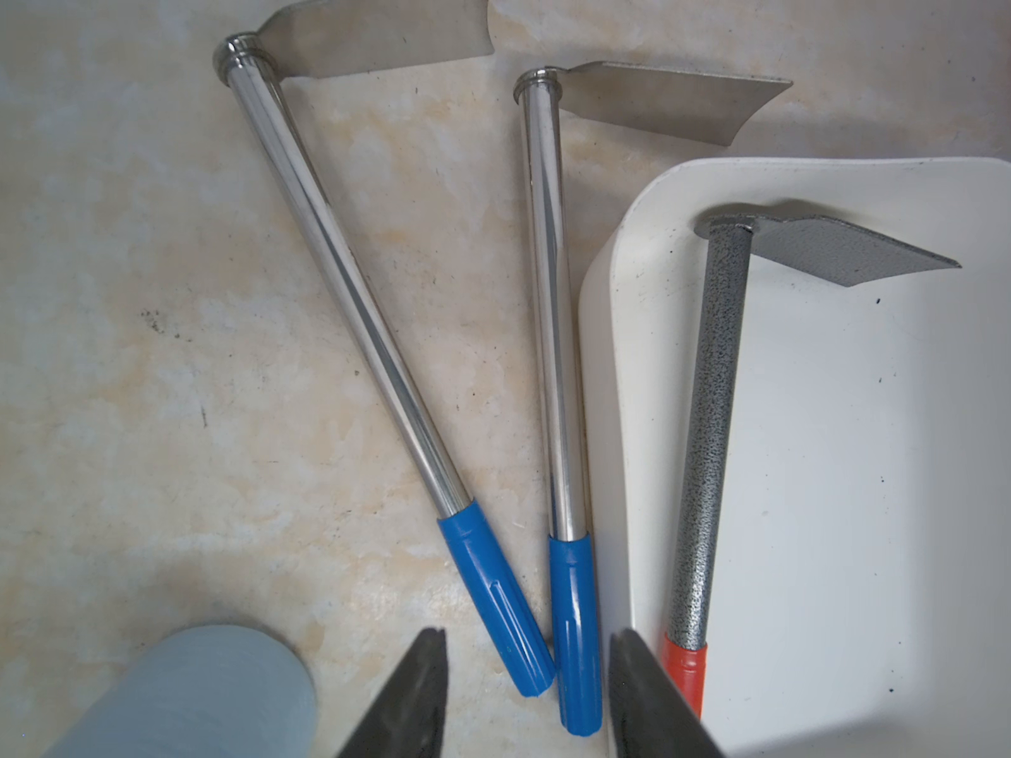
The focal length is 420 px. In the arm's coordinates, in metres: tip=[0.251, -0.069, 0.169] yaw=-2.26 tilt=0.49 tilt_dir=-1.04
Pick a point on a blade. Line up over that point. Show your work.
Blade: pixel (322, 38)
Spot straight below the gripper: (462, 485)
Gap right in the image ≈ -0.070 m
Gap up in the image ≈ 0.211 m
Image right, in the arm's axes = (cos(yaw), sin(yaw)) = (cos(-2.26), sin(-2.26)) = (-0.636, -0.772)
Image up, in the arm's axes = (-sin(yaw), cos(yaw)) = (0.772, -0.636)
Move = gap right × image right + gap up × image up = -0.070 × (-0.636, -0.772) + 0.211 × (0.772, -0.636) = (0.207, -0.080) m
Goal = tip + move = (0.251, -0.069) + (0.207, -0.080) = (0.458, -0.149) m
Distance to move = √(0.207² + (-0.080)²) = 0.222 m
Already lined up (within 0.02 m)? 0.222 ≥ 0.02, so no
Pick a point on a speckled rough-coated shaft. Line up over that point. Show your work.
Speckled rough-coated shaft: pixel (731, 235)
Spot straight below the gripper: (462, 485)
Gap right in the image ≈ 0.136 m
Gap up in the image ≈ 0.125 m
Image right, in the arm's axes = (cos(yaw), sin(yaw)) = (cos(-2.26), sin(-2.26)) = (-0.636, -0.772)
Image up, in the arm's axes = (-sin(yaw), cos(yaw)) = (0.772, -0.636)
Move = gap right × image right + gap up × image up = 0.136 × (-0.636, -0.772) + 0.125 × (0.772, -0.636) = (0.010, -0.184) m
Goal = tip + move = (0.251, -0.069) + (0.010, -0.184) = (0.261, -0.253) m
Distance to move = √(0.010² + (-0.184)²) = 0.184 m
Already lined up (within 0.02 m)? 0.184 ≥ 0.02, so no
